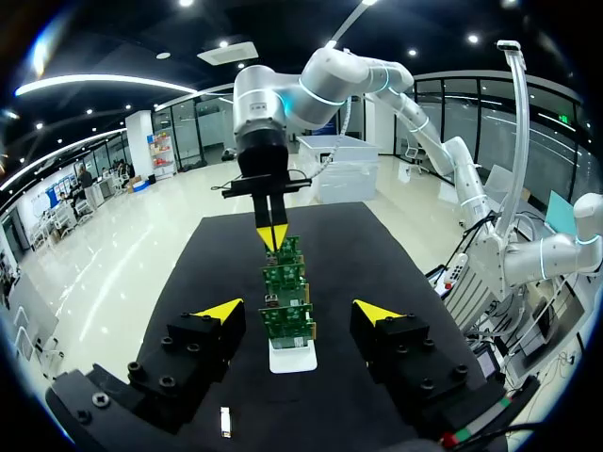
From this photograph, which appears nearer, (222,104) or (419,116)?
(419,116)

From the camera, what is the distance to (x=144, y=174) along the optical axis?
4416mm

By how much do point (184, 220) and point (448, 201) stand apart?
4222mm

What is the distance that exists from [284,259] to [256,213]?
0.387 feet

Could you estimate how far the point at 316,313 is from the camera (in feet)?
1.25

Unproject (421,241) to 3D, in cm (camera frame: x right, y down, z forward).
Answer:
(125.0, 13.1, 183.8)

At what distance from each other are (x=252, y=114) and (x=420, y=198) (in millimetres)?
3239

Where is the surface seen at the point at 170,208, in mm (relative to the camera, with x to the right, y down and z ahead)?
(-2376, -367, 2943)

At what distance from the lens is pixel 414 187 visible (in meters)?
3.19

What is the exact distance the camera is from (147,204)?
3.26m

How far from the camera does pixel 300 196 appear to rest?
2.83 m

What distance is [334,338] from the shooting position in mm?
327

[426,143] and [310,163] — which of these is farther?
[310,163]

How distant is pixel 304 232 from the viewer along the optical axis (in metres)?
0.65

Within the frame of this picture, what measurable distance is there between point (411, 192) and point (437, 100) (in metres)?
2.49

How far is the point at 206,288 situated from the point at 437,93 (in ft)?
16.71

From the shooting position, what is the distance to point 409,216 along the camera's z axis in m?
2.31

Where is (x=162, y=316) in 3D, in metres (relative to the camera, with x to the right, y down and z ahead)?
(-0.335, 0.208, 0.348)

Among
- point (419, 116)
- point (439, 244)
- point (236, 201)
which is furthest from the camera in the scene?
point (236, 201)

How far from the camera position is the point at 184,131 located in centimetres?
459.7

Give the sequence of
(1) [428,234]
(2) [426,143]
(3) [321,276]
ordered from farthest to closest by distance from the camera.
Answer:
(1) [428,234] → (2) [426,143] → (3) [321,276]

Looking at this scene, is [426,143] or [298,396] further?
[426,143]

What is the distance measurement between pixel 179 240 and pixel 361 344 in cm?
252.4
